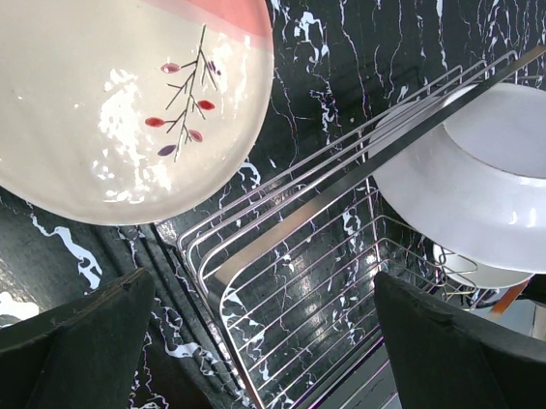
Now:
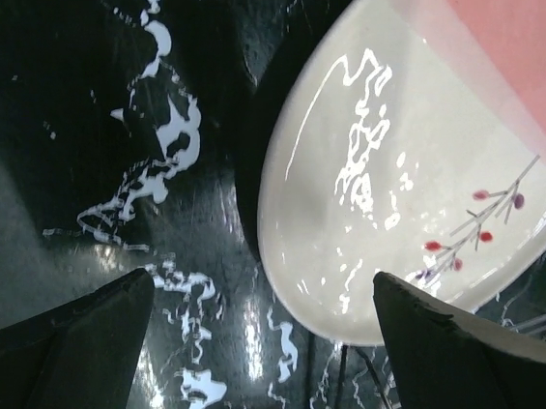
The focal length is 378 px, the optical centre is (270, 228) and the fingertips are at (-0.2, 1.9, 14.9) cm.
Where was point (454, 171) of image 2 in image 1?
[125, 51]
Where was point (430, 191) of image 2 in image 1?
[114, 73]
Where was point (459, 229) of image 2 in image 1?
[172, 103]
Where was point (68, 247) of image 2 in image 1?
out of view
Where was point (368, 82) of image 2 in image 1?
out of view
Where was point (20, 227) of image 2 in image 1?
out of view
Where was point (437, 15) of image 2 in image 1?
out of view
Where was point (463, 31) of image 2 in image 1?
out of view
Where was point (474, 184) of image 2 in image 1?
[157, 59]
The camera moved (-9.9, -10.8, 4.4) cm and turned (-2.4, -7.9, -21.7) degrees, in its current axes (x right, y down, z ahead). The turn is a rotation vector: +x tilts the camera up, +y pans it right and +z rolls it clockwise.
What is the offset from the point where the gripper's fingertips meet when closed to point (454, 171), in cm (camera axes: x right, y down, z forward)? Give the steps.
Same point in image 1: (125, 51)
Lens distortion: small
Corrected for the turn = (125, 51) rotated by (2.4, 7.9, 21.7) degrees = (255, 6)
Disparity in x = 255 − 454 = -199 px
Pixels from centre = 255 − 270 = -15 px
Depth = (focal length × move right − pixels from centre × move ahead) / disparity = (378 × (-9.9) − (-15) × 4.4) / (-199) = (-3742.2 − (-66)) / (-199) = -3676.2 / (-199) = 18.5 cm
Right of the camera = (x − centre x) × depth / focal length = (454 − 270) × 18.5 / 378 = 9.0 cm
Down from the camera = (y − centre y) × depth / focal length = (171 − 228) × 18.5 / 378 = -2.8 cm
From the fingertips = (right, down, depth) − fingertips = (9.0, -2.8, 18.5) − (-0.2, 1.9, 14.9) = (9.2, -4.7, 3.6) cm
Would closing now pinch that exact spot? no
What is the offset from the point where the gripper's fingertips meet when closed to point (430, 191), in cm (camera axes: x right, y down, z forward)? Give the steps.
Same point in image 1: (114, 73)
Lens distortion: small
Corrected for the turn = (114, 73) rotated by (2.4, 7.9, 21.7) degrees = (237, 23)
Disparity in x = 237 − 430 = -193 px
Pixels from centre = 237 − 270 = -33 px
Depth = (focal length × move right − pixels from centre × move ahead) / disparity = (378 × (-9.9) − (-33) × 4.4) / (-193) = (-3742.2 − (-145.2)) / (-193) = -3597 / (-193) = 18.6 cm
Right of the camera = (x − centre x) × depth / focal length = (430 − 270) × 18.6 / 378 = 7.9 cm
Down from the camera = (y − centre y) × depth / focal length = (191 − 228) × 18.6 / 378 = -1.8 cm
From the fingertips = (right, down, depth) − fingertips = (7.9, -1.8, 18.6) − (-0.2, 1.9, 14.9) = (8.1, -3.7, 3.7) cm
Would closing now pinch that exact spot? no
